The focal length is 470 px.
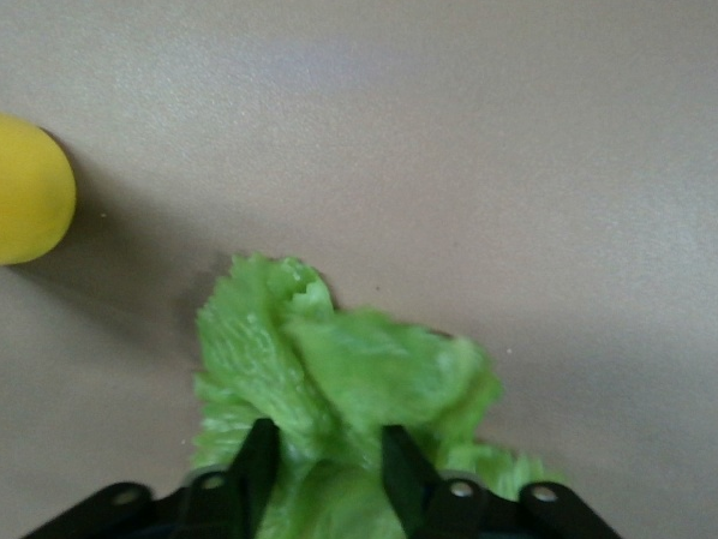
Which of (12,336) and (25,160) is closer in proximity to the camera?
(25,160)

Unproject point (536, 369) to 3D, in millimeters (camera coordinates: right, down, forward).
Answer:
(59, 33, 152)

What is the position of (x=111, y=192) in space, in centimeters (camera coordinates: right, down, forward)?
(-8.2, -2.5, 15.4)

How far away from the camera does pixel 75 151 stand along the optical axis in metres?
0.154

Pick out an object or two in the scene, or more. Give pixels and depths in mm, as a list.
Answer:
- yellow squeeze bottle [21,204]: 132 mm
- green lettuce leaf [339,372]: 142 mm

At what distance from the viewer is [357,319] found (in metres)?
0.148

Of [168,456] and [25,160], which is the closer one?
[25,160]

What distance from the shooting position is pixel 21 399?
0.162 meters

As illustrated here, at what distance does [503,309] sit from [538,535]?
2.78 inches

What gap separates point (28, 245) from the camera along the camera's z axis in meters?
0.143

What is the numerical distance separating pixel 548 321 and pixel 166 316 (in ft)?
0.416

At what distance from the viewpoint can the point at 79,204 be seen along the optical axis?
0.155 meters

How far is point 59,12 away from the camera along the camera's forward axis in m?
0.151

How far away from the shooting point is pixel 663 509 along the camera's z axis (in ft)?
0.503

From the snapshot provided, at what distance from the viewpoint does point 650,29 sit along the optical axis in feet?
0.465

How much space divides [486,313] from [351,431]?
0.189ft

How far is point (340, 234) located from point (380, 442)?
67mm
